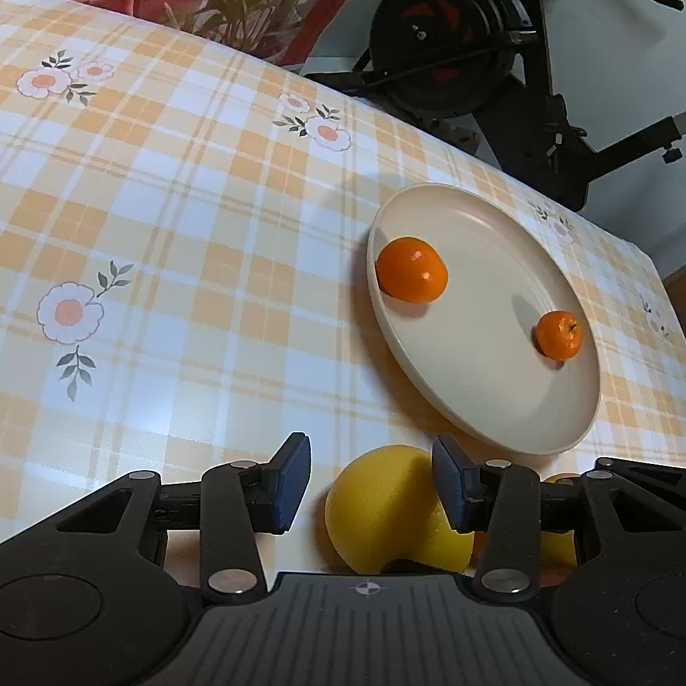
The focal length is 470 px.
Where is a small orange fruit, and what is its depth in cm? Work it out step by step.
Pixel: (410, 271)
Edges: (377, 258), (446, 281)
Size in pixels = √((446 − 377)² + (281 − 258)²) = 73 px
Physical size ≈ 4.1 cm
Distance from the camera = focal length × physical size ÷ size in pixels = 470 × 4.1 ÷ 73 = 26.4 cm
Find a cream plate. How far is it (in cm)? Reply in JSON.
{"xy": [466, 347], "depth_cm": 28.0}
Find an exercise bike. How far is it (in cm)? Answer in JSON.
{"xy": [448, 36], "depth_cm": 108.1}
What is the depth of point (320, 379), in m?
0.221
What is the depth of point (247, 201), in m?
0.251
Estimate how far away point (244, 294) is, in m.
0.221
